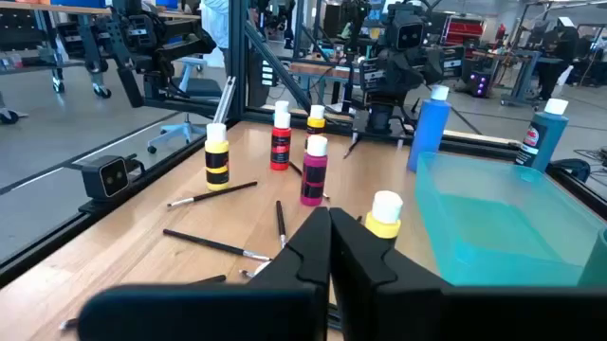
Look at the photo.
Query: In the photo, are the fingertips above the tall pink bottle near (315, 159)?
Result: no
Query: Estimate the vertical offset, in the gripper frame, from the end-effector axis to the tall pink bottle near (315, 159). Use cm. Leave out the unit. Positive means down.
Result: +8.2
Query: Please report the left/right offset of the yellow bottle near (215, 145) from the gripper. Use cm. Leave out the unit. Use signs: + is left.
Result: +13.4
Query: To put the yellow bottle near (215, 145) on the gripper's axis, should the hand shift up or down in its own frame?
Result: down
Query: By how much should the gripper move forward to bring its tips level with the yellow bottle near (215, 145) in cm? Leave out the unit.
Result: 32.3
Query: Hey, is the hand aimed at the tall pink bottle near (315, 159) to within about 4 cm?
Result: no
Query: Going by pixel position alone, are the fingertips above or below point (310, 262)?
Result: above
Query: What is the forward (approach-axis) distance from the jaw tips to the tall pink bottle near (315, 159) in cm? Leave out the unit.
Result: 30.6
